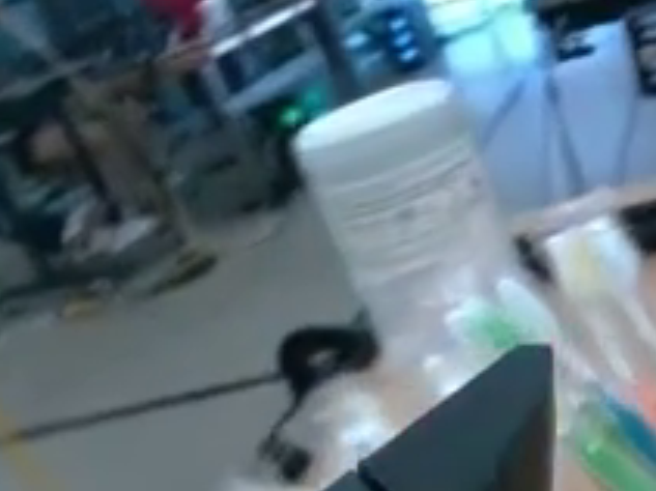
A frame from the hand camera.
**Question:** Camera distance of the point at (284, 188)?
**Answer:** It's roughly 525.6 centimetres from the lens.

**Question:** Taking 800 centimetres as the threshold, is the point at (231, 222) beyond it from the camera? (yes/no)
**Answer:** No.

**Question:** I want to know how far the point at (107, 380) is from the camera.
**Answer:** It's 384.1 centimetres away.

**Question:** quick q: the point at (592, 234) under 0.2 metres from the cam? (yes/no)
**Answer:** No.

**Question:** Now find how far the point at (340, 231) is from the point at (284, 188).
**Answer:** Best guess: 463.6 centimetres.

